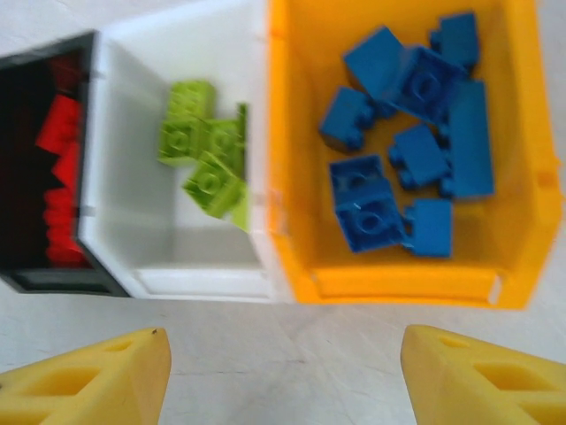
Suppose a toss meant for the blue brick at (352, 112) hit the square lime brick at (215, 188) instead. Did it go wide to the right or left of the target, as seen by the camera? left
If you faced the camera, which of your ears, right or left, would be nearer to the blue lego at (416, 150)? left
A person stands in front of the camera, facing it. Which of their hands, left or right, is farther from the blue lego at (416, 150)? right
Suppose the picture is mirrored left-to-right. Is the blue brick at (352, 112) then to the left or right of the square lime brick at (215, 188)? left
